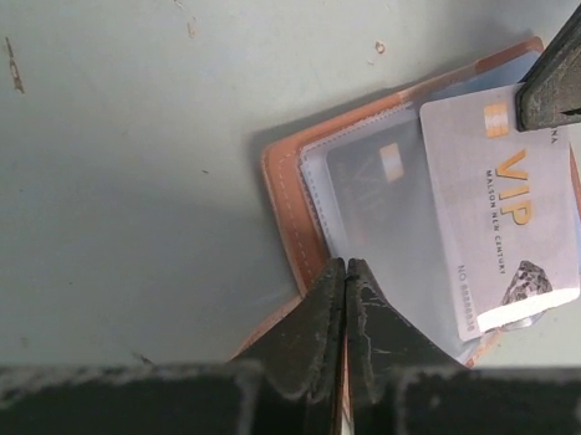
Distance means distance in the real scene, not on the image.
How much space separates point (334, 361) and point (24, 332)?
0.069 meters

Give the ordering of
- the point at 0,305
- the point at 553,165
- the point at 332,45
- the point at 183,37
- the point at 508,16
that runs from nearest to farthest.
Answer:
1. the point at 0,305
2. the point at 183,37
3. the point at 332,45
4. the point at 553,165
5. the point at 508,16

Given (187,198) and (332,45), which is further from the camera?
(332,45)

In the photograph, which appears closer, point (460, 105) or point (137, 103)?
point (137, 103)

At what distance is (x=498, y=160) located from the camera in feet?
0.579

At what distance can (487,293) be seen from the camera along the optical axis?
0.182m

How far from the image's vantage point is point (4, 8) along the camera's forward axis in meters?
0.111

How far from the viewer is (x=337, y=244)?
15.3 cm

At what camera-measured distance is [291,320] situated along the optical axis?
100 millimetres

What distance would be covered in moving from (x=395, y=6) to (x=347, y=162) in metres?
0.060

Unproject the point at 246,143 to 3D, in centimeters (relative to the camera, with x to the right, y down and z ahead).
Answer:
(-1.1, -2.0, 14.3)

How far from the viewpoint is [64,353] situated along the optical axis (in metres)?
0.118

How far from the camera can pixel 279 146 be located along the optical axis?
146 mm

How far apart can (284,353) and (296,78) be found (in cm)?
9.1

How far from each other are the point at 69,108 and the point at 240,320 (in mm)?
65

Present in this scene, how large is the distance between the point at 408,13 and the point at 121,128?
0.353 feet

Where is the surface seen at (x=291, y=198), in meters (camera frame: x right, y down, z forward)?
(0.001, -0.005, 0.147)

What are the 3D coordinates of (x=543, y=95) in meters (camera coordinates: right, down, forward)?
(0.083, -0.040, 0.166)

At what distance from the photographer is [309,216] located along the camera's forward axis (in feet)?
0.490

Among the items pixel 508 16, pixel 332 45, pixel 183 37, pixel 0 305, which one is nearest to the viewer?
pixel 0 305

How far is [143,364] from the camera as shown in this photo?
0.417 feet

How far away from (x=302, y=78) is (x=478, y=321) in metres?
0.103
